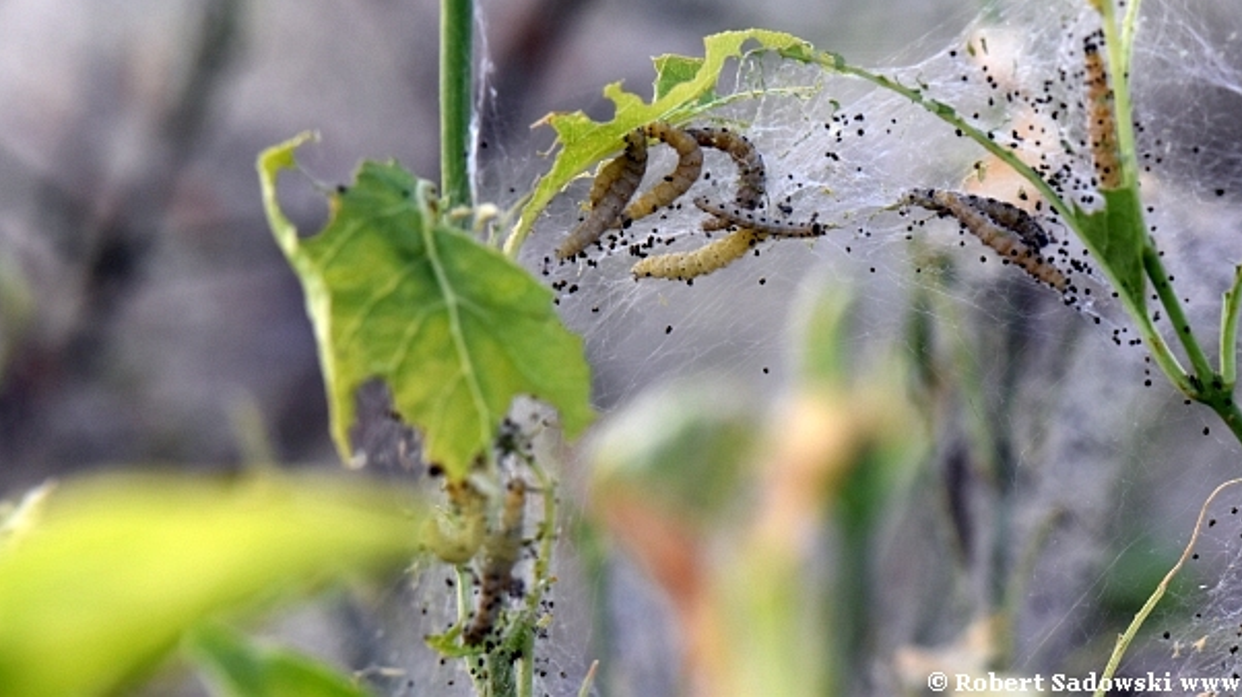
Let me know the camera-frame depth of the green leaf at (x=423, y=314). Roughly 0.221 meters.
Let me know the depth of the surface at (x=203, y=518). Roughly 0.144 meters.
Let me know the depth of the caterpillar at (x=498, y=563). Roughly 0.242 meters.
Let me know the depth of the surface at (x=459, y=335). Roughly 0.222 meters.
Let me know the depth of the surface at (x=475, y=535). Roughly 0.236 meters.
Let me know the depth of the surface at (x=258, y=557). Roughly 0.144 meters.
